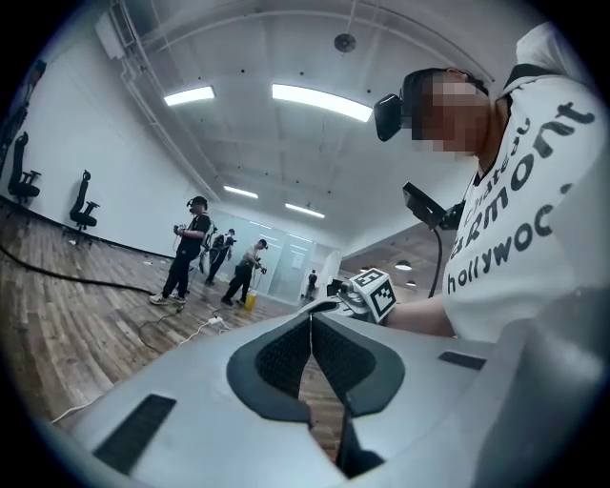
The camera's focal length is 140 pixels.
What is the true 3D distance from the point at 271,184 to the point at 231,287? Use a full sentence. Measured in 3D, the distance from the point at 271,184 to the point at 231,287 is 12 ft.
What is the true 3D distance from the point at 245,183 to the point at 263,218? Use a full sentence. Measured in 3D, the distance from the point at 245,183 to the point at 263,218 is 5 ft.
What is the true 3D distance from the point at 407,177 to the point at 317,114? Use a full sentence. Measured in 3D, the distance from the point at 407,177 to the point at 317,114 is 7 ft.
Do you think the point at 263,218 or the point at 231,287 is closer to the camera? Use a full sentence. When the point at 263,218 and the point at 231,287 are compared by distance to the camera, the closer is the point at 231,287.
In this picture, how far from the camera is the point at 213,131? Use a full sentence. The point at 213,131 is at a depth of 10 ft.
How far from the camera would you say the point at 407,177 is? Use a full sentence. The photo places the point at 407,177 at a depth of 8 ft.
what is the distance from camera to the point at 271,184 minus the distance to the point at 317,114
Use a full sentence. Seen from the camera, the point at 271,184 lies further off than the point at 317,114 by about 9 ft.
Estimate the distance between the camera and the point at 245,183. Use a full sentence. Along the camera's viewing axis, the point at 245,183 is 17 ft out.
